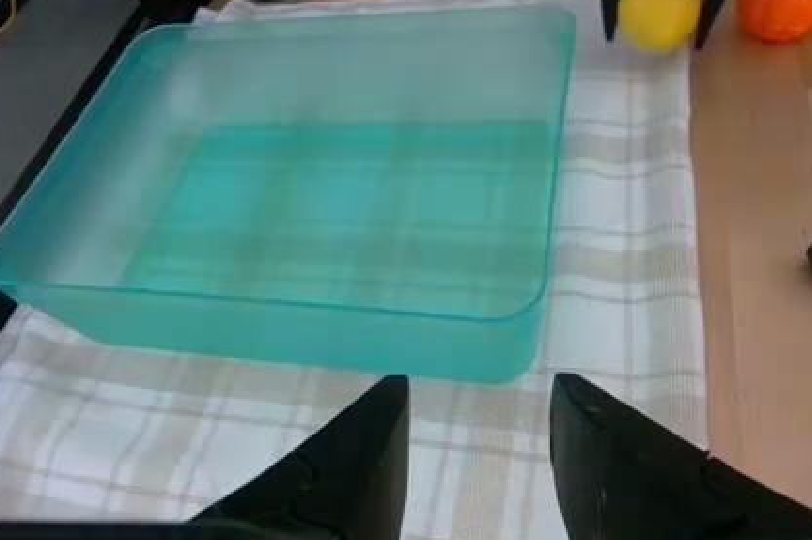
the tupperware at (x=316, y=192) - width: 25.8 centimeters.
